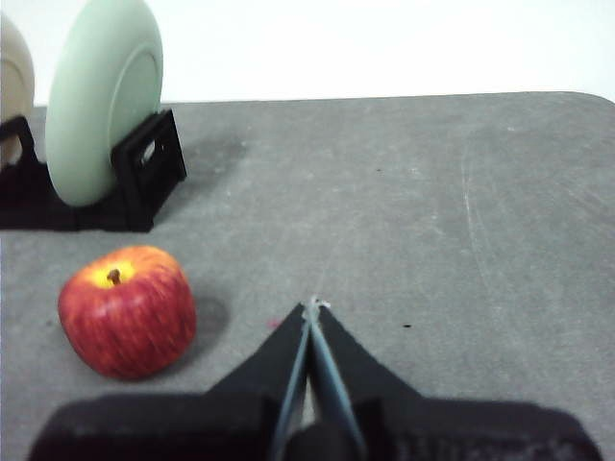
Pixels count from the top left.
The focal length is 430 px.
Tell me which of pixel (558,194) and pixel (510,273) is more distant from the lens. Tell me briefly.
Ranking pixel (558,194) and pixel (510,273) by depth, the farther comes out as pixel (558,194).

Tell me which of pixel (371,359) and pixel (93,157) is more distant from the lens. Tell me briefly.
Ranking pixel (371,359) and pixel (93,157) by depth, the farther comes out as pixel (93,157).

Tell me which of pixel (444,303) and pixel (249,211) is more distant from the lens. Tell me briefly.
Ranking pixel (444,303) and pixel (249,211) by depth, the farther comes out as pixel (249,211).

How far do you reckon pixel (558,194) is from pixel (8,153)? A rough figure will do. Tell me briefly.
A string stretched from pixel (558,194) to pixel (8,153) would measure 566 millimeters.

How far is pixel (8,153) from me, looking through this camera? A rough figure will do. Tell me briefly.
Pixel (8,153) appears at a camera distance of 461 millimeters.

